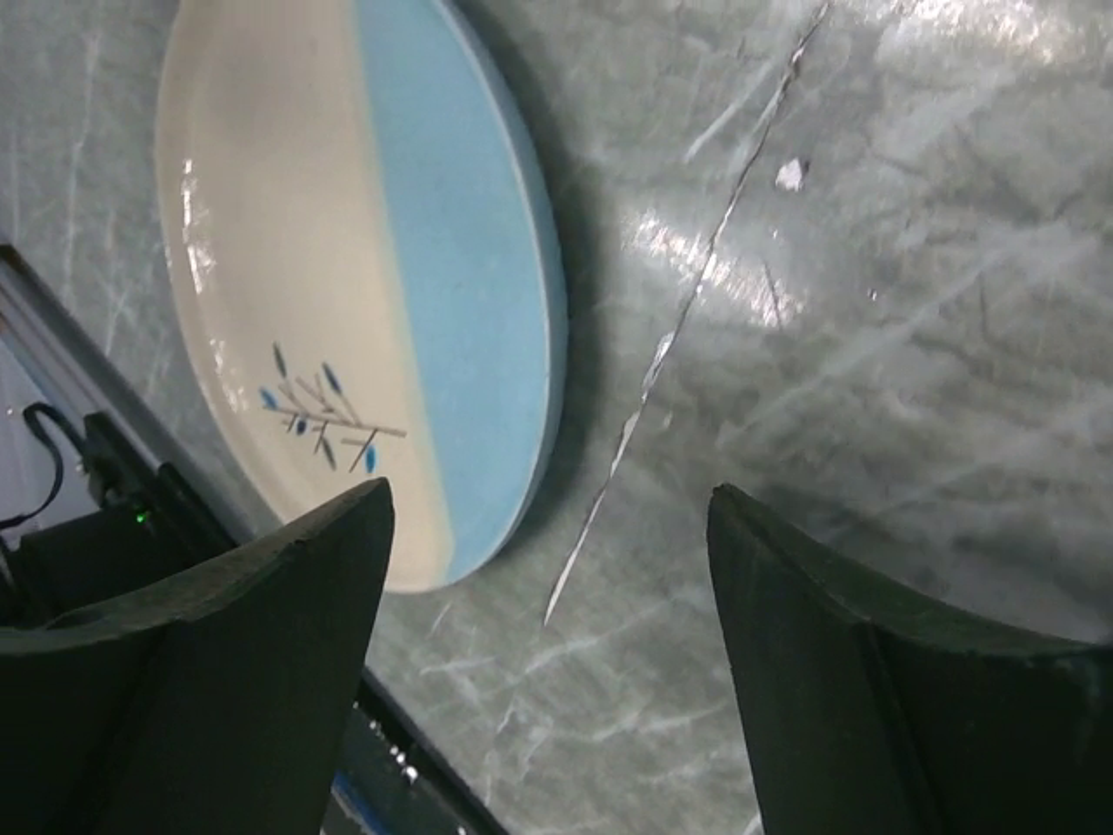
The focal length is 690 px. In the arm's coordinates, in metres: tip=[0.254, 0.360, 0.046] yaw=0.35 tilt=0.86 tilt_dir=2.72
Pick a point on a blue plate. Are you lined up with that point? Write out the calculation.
Blue plate: at (350, 296)
Spot straight below the gripper: (634, 454)
Error right in the picture ≈ -0.102 m
Error up in the picture ≈ 0.032 m
Picture right, in the arm's axes = (cos(yaw), sin(yaw)) = (cos(0.35), sin(0.35)) = (0.939, 0.343)
Picture up, in the arm's axes = (-sin(yaw), cos(yaw)) = (-0.343, 0.939)
Move = error right · picture right + error up · picture up = -0.102 · (0.939, 0.343) + 0.032 · (-0.343, 0.939) = (-0.107, -0.005) m
Target = tip + move = (0.254, 0.360) + (-0.107, -0.005) = (0.147, 0.355) m
Distance to move = √((-0.107)² + (-0.005)²) = 0.107 m
Lined up (within 0.02 m)? 0.107 ≥ 0.02, so no
